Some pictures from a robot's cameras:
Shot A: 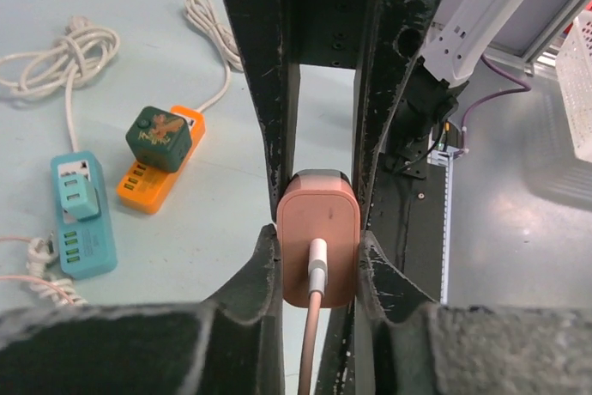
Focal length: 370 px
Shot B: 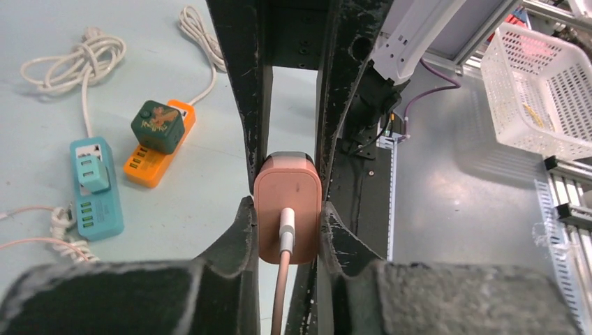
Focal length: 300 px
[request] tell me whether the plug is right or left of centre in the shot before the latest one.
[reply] left
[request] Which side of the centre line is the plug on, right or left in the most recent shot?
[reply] left
